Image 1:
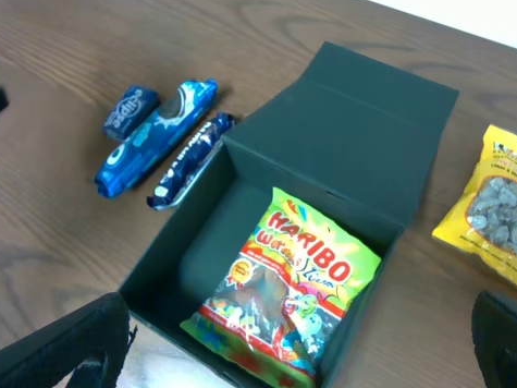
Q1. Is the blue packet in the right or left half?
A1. Left.

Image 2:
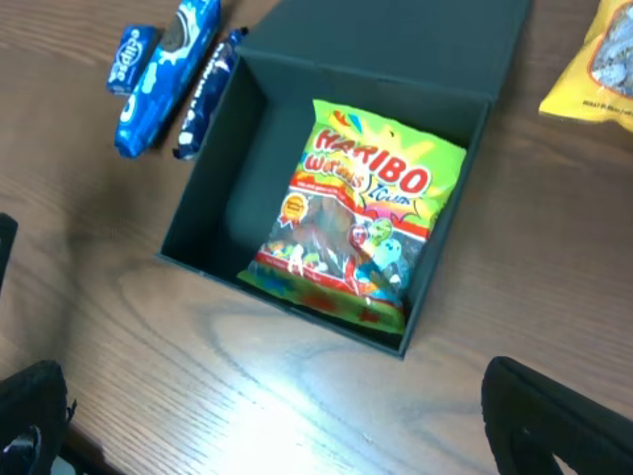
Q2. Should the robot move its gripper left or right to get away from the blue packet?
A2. Right.

